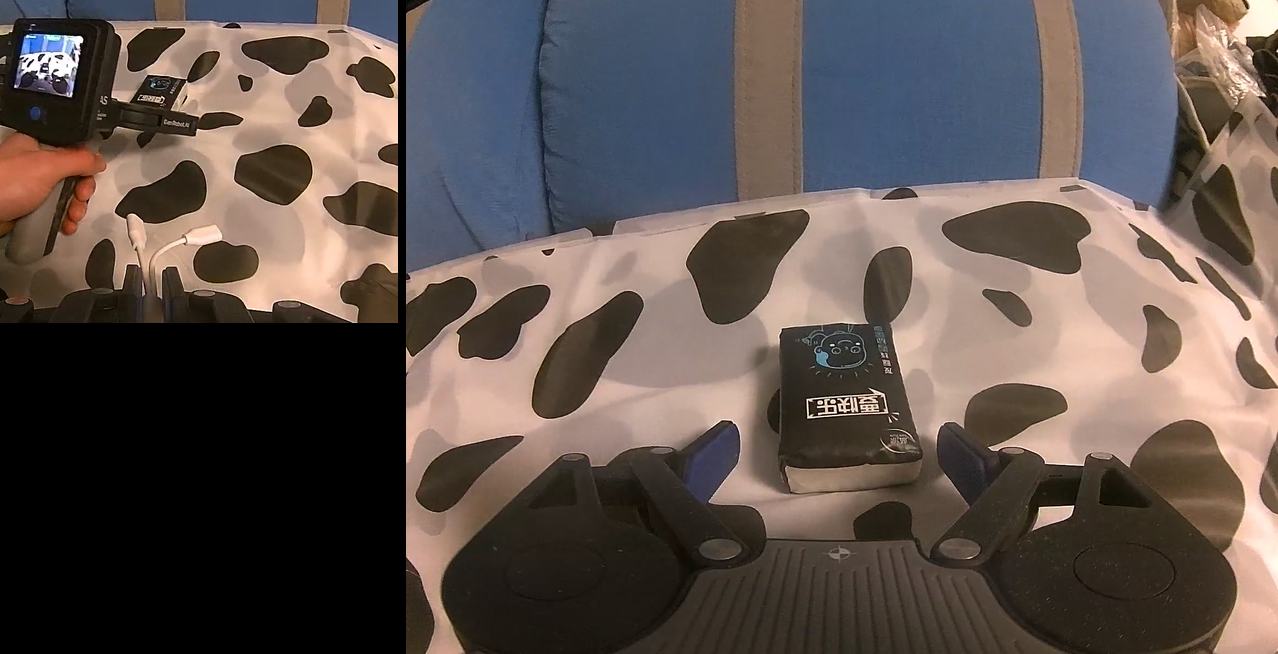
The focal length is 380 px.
For the pack seen at (x=161, y=91) versus pixel (x=92, y=264), the deeper object is the pack seen at (x=161, y=91).
From the camera's viewpoint, the farther of pixel (x=168, y=110) and pixel (x=370, y=240) is pixel (x=168, y=110).
The distance of pixel (x=370, y=240) from the pack seen at (x=161, y=91) is about 26.8 centimetres.
Looking through the camera, pixel (x=66, y=262) is about 29.9 centimetres away.
The range from the camera to pixel (x=85, y=180) is 32.2 centimetres.
The distance of pixel (x=85, y=180) from pixel (x=92, y=264) is about 7.2 centimetres.
